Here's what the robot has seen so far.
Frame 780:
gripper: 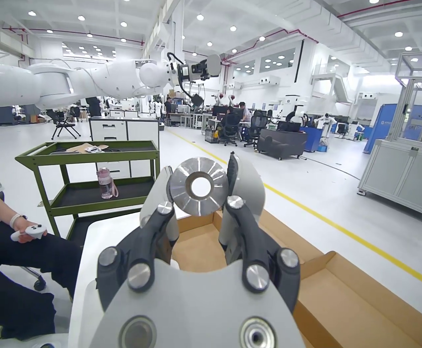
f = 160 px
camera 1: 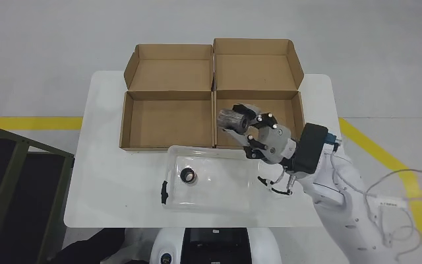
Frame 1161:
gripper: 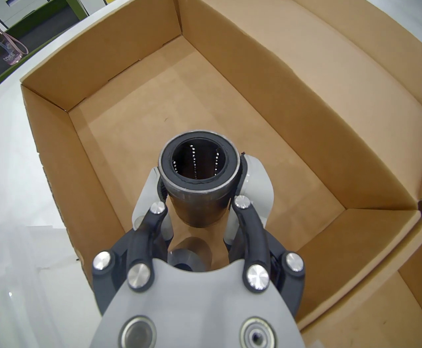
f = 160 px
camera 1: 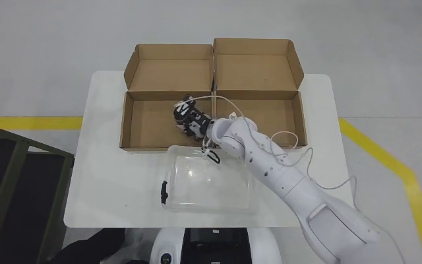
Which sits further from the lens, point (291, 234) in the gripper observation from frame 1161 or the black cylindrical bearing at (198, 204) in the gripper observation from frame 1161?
point (291, 234) in the gripper observation from frame 1161

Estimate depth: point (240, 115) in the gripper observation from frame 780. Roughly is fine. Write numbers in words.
four hundred twenty-six centimetres

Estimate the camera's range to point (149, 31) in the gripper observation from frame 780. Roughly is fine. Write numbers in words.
four hundred seventy-nine centimetres

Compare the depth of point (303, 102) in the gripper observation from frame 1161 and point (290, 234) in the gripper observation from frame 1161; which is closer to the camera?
point (303, 102) in the gripper observation from frame 1161

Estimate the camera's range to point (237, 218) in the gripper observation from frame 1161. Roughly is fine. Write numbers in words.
nine centimetres

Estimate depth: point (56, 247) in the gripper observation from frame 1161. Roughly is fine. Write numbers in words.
seventeen centimetres

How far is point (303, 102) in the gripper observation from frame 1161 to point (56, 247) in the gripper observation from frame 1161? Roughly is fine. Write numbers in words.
thirty centimetres

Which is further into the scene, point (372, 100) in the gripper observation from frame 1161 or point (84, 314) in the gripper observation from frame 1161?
point (84, 314) in the gripper observation from frame 1161

